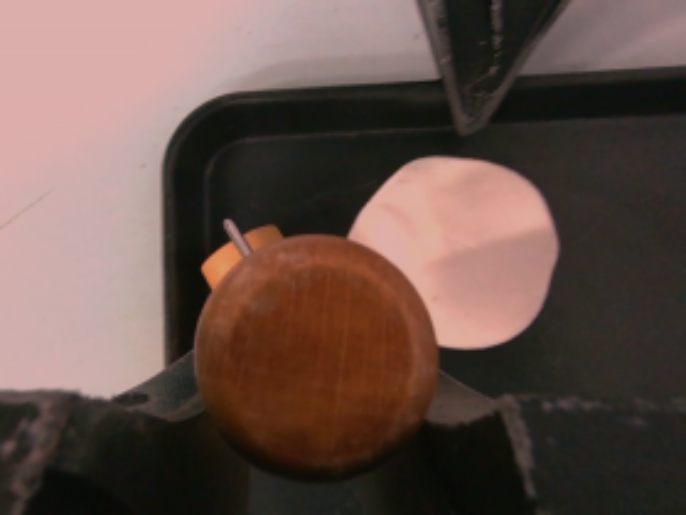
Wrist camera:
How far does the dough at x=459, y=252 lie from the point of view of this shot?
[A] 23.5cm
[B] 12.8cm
[A] 23.5cm

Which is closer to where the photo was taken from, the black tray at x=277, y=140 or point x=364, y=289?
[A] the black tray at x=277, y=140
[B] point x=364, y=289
[B] point x=364, y=289

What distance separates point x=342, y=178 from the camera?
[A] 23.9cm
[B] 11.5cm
[A] 23.9cm

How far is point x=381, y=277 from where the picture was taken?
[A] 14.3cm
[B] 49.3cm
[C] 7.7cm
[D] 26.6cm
[C] 7.7cm

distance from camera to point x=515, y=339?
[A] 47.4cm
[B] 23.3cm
[B] 23.3cm

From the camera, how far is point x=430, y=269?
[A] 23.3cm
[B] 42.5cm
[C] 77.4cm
[A] 23.3cm

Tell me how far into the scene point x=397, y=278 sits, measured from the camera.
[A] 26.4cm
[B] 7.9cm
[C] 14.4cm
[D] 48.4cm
[B] 7.9cm

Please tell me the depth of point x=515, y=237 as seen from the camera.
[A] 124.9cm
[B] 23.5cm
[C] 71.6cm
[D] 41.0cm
[B] 23.5cm

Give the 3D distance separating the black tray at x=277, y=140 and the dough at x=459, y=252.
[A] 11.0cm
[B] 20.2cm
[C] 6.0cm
[A] 11.0cm

